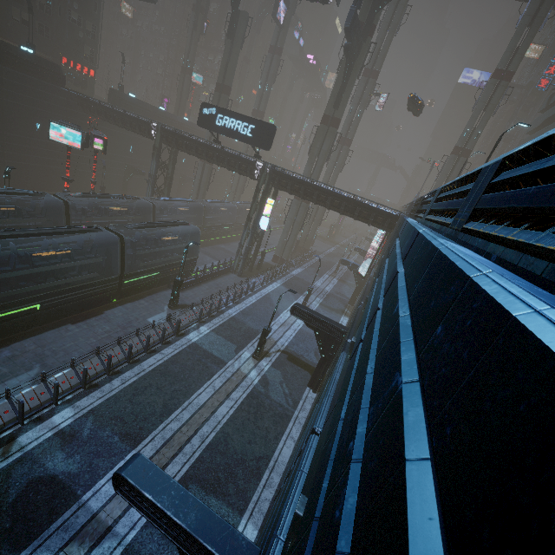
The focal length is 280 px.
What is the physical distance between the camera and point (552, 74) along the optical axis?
39438 millimetres

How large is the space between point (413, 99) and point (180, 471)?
36802 millimetres

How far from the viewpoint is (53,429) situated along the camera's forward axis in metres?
11.0

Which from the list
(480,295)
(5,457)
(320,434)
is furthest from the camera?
(5,457)

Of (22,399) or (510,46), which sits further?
(510,46)

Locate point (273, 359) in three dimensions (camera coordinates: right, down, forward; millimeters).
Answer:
(-276, 5796, 19625)

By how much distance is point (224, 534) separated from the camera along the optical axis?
5.80 metres

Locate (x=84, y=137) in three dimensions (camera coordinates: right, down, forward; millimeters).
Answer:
(-16231, -11781, 23344)

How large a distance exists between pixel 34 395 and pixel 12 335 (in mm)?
6312

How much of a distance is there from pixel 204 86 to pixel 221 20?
13.7 metres

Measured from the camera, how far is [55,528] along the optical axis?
859 centimetres

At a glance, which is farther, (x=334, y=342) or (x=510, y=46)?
(x=510, y=46)

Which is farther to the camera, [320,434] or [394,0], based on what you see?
[394,0]

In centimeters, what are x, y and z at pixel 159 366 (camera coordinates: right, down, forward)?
(-664, 502, 1568)

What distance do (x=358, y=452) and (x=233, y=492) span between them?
1136cm

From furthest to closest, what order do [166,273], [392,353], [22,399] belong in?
[166,273], [22,399], [392,353]

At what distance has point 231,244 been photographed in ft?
144

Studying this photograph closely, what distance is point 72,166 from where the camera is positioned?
35969 millimetres

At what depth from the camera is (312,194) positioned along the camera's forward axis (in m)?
25.1

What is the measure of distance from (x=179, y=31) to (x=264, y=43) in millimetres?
21287

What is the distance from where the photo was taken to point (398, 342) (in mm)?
2934

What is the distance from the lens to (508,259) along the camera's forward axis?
8.01 ft

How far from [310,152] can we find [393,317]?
34296 mm
